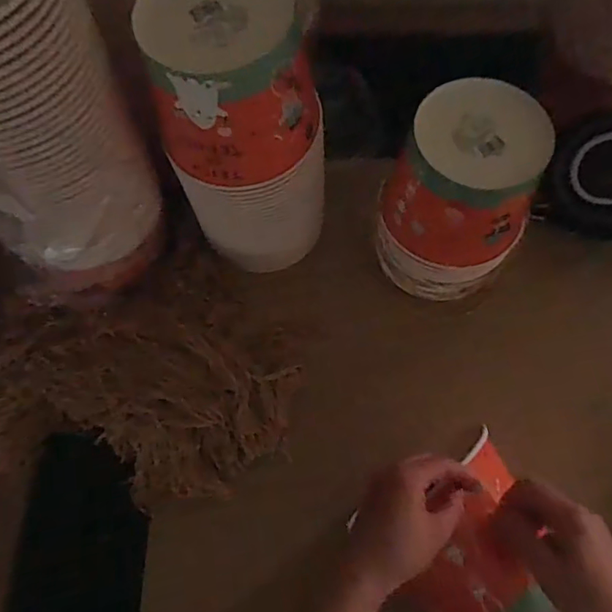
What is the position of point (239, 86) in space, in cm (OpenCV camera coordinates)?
(-5.1, -17.0, 40.1)

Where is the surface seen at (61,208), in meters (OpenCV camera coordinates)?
(-0.207, -0.083, 0.443)

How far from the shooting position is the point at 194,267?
64.3cm

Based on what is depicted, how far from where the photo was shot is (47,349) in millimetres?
579

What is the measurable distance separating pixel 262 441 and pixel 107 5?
1.442 feet

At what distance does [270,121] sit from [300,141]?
51mm

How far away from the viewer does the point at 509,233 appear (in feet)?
1.749

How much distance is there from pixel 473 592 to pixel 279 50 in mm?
460

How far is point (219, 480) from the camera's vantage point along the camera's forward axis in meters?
0.581

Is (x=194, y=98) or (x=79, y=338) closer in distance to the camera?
(x=194, y=98)

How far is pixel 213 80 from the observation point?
15.47 inches

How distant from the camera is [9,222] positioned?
451mm

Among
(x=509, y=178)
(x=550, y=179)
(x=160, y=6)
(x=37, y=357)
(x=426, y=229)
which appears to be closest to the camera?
(x=160, y=6)

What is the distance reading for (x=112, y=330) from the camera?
1.895ft

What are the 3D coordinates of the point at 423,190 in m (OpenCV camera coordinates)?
(0.114, -0.112, 0.504)

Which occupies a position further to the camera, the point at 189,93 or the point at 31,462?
the point at 31,462

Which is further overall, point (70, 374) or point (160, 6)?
point (70, 374)

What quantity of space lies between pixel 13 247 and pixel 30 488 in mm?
294

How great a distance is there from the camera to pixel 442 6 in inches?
31.47

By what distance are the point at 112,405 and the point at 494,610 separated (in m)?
0.395

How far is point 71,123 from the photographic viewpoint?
0.409 metres

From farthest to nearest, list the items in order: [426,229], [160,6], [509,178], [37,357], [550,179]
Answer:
1. [550,179]
2. [37,357]
3. [426,229]
4. [509,178]
5. [160,6]

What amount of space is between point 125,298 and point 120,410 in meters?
0.124
